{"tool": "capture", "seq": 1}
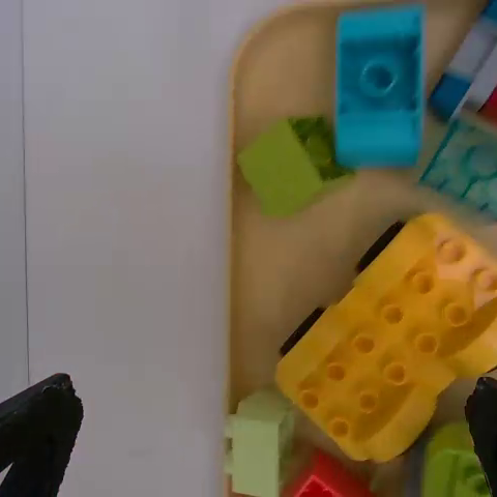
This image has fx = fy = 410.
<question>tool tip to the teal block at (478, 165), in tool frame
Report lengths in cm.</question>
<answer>7.9 cm to the right, 3.5 cm up, 8.2 cm forward</answer>
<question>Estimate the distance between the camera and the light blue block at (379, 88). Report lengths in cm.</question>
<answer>16.1 cm</answer>
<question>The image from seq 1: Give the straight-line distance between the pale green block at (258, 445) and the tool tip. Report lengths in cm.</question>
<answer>8.7 cm</answer>
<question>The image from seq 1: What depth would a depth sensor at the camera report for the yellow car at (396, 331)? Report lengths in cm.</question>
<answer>16.0 cm</answer>
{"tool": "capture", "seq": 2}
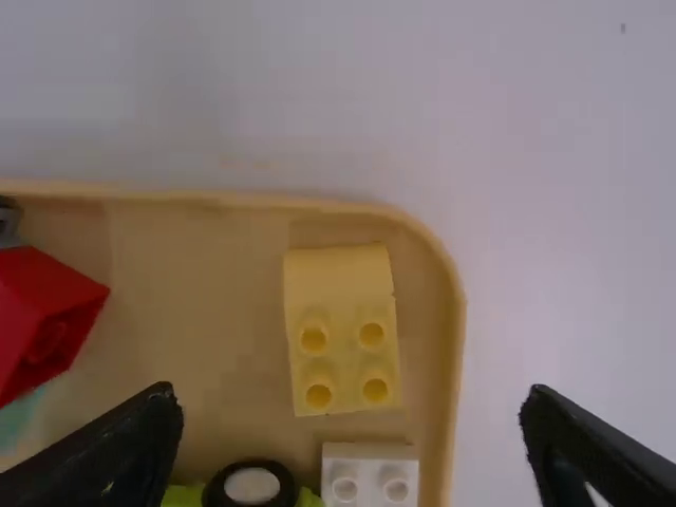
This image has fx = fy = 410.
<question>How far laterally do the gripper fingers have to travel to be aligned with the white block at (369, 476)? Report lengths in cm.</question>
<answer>0.7 cm to the right</answer>
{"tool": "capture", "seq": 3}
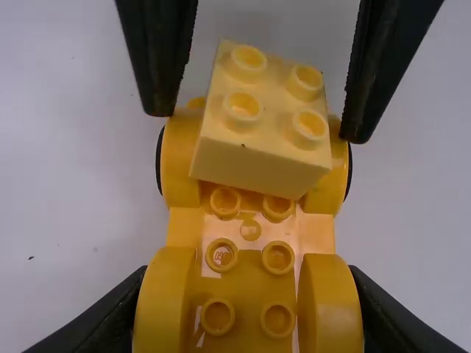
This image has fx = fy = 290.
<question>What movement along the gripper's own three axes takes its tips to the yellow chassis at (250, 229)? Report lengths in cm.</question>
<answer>0.2 cm to the right, 2.0 cm up, 0.2 cm forward</answer>
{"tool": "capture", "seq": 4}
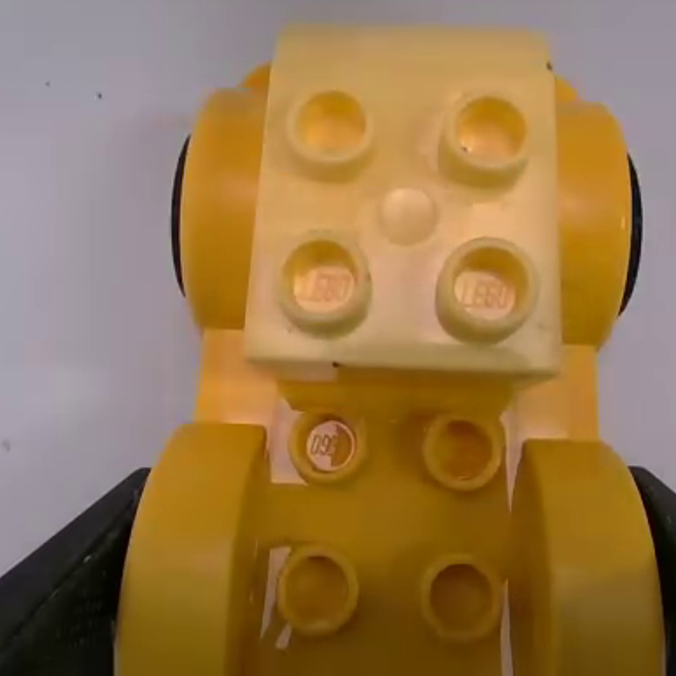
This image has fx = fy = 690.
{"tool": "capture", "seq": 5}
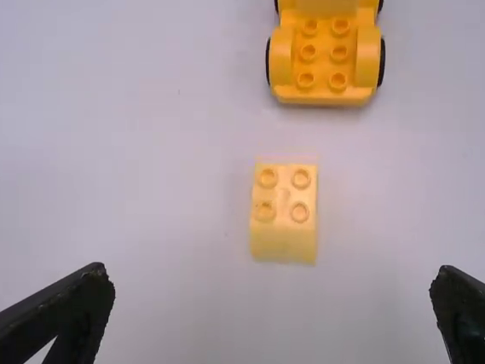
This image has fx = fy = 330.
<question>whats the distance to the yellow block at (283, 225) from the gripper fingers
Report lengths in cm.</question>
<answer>6.1 cm</answer>
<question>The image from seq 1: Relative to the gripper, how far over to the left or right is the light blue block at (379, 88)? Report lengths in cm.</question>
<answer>4.3 cm to the right</answer>
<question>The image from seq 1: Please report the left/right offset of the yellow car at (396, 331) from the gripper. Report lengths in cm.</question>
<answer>5.0 cm to the right</answer>
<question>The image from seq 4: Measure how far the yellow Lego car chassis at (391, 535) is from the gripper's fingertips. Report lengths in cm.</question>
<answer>1.6 cm</answer>
